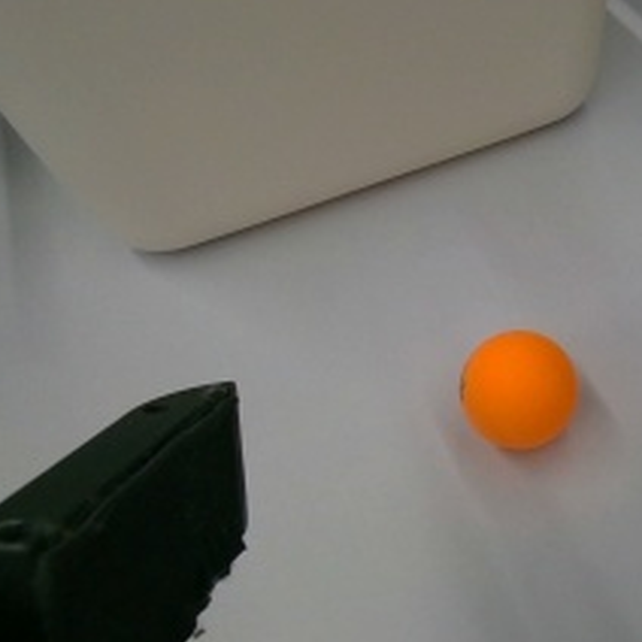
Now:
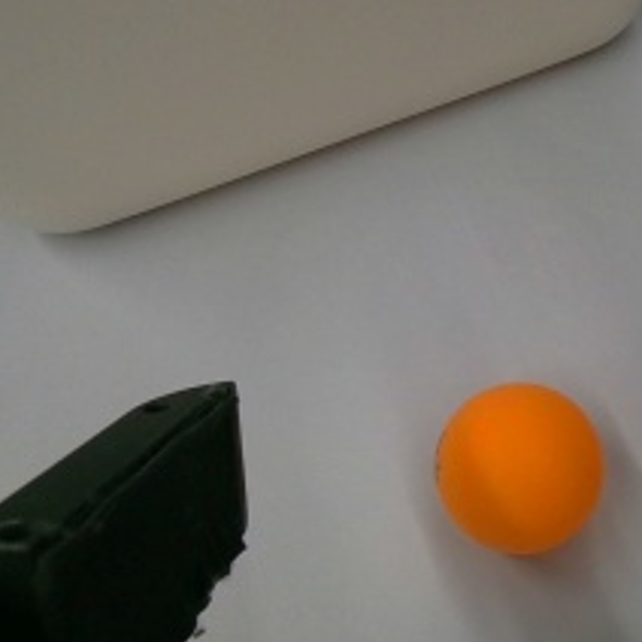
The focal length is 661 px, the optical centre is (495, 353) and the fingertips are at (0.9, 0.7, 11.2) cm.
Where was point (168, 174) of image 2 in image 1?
[247, 204]
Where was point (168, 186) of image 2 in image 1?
[245, 214]
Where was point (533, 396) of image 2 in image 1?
[526, 338]
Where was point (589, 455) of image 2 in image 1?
[567, 377]
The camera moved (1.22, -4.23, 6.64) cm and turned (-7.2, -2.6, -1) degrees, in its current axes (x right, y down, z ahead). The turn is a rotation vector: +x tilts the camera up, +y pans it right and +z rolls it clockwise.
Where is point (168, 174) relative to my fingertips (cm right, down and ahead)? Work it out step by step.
In image 1: (247, 204)
Lens distortion: small
With the camera's turn undone = (247, 204) rotated by (7.2, 2.6, 1) degrees = (276, 113)
Shift in x = 276 − 168 = 108 px
Pixels from centre = 276 − 495 = -219 px
Depth = (focal length × move right − pixels from centre × move ahead) / shift = (661 × 1.22 − (-219) × 6.64) / 108 = (806.42 − (-1454.16)) / 108 = 2260.58 / 108 = 20.9 cm
Right of the camera = (x − centre x) × depth / focal length = (168 − 495) × 20.9 / 661 = -10.3 cm
Down from the camera = (y − centre y) × depth / focal length = (174 − 353) × 20.9 / 661 = -5.7 cm
Offset = (right, down, depth) − fingertips = (-10.3, -5.7, 20.9) − (0.9, 0.7, 11.2) = (-11.2, -6.4, 9.7) cm
Would the fingertips close on that exact spot? no
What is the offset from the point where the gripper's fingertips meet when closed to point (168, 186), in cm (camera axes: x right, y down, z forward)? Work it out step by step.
In image 1: (245, 214)
Lens distortion: small
With the camera's turn undone = (245, 214) rotated by (7.2, 2.6, 1) degrees = (274, 123)
Shift in x = 274 − 168 = 106 px
Pixels from centre = 274 − 495 = -221 px
Depth = (focal length × move right − pixels from centre × move ahead) / shift = (661 × 1.22 − (-221) × 6.64) / 106 = (806.42 − (-1467.44)) / 106 = 2273.86 / 106 = 21.5 cm
Right of the camera = (x − centre x) × depth / focal length = (168 − 495) × 21.5 / 661 = -10.6 cm
Down from the camera = (y − centre y) × depth / focal length = (186 − 353) × 21.5 / 661 = -5.4 cm
Offset = (right, down, depth) − fingertips = (-10.6, -5.4, 21.5) − (0.9, 0.7, 11.2) = (-11.5, -6.1, 10.3) cm
Would the fingertips close on that exact spot? no
